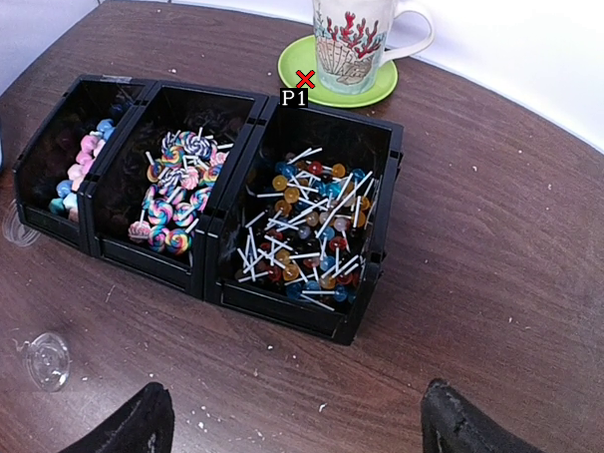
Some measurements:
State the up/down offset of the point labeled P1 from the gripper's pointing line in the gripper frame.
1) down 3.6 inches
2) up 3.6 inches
2
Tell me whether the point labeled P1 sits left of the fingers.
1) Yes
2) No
2
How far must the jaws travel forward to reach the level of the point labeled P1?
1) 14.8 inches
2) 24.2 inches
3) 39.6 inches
1
